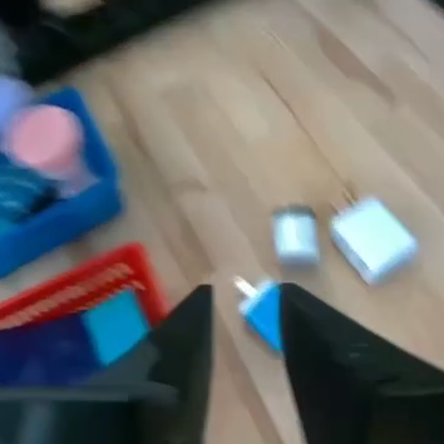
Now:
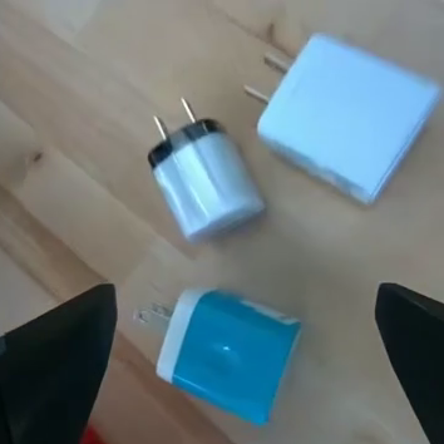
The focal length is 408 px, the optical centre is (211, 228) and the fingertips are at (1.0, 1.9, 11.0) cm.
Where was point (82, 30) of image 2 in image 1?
[254, 139]
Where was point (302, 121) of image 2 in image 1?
[354, 227]
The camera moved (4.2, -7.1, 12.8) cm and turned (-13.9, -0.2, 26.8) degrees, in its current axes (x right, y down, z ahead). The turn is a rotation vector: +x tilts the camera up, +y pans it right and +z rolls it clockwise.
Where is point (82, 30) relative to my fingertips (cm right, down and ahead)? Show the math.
Match in image 1: (254, 139)
Lens distortion: small
Without the rotation = (254, 139) rotated by (13.9, 0.2, -26.8) degrees = (186, 19)
Shift in x = 186 − 82 = 104 px
Pixels from centre = 186 − 211 = -25 px
Depth = (focal length × move right − pixels from centre × move ahead) ÷ shift = (408 × 4.2 − (-25) × 12.8) ÷ 104 = (1713.6 − (-320)) ÷ 104 = 2033.6 ÷ 104 = 19.6 cm
Right of the camera = (x − centre x) × depth ÷ focal length = (82 − 211) × 19.6 ÷ 408 = -6.2 cm
Down from the camera = (y − centre y) × depth ÷ focal length = (30 − 228) × 19.6 ÷ 408 = -9.5 cm
From the fingertips = (right, down, depth) − fingertips = (-6.2, -9.5, 19.6) − (1.0, 1.9, 11.0) = (-7.2, -11.4, 8.6) cm
Between the fingers? no
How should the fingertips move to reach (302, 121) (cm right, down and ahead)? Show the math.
Match in image 1: (354, 227)
Lens distortion: small
Without the rotation = (354, 227) rotated by (13.9, 0.2, -26.8) degrees = (323, 60)
Shift in y = 60 − 121 = -61 px
Pixels from centre = 60 − 228 = -168 px
Depth = (focal length × move down − pixels from centre × move ahead) ÷ shift = (408 × (-7.1) − (-168) × 12.8) ÷ (-61) = (-2896.8 − (-2150.4)) ÷ (-61) = -746.4 ÷ (-61) = 12.2 cm
Right of the camera = (x − centre x) × depth ÷ focal length = (302 − 211) × 12.2 ÷ 408 = 2.7 cm
Down from the camera = (y − centre y) × depth ÷ focal length = (121 − 228) × 12.2 ÷ 408 = -3.2 cm
From the fingertips = (right, down, depth) − fingertips = (2.7, -3.2, 12.2) − (1.0, 1.9, 11.0) = (1.7, -5.1, 1.2) cm
Between the fingers? no
